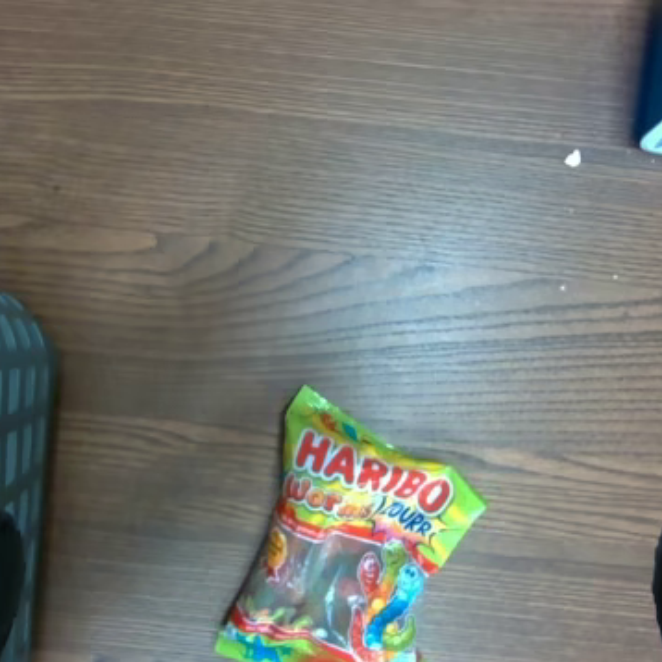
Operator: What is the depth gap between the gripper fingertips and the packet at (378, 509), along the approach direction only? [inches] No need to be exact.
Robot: 9
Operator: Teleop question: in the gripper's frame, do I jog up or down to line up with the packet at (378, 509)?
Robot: down
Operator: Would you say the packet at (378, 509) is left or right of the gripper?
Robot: right
